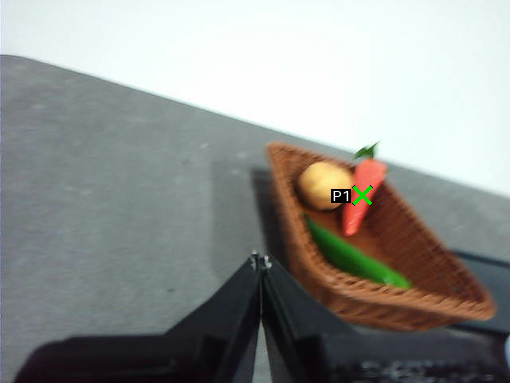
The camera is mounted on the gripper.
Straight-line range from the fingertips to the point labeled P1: 38.1 cm.
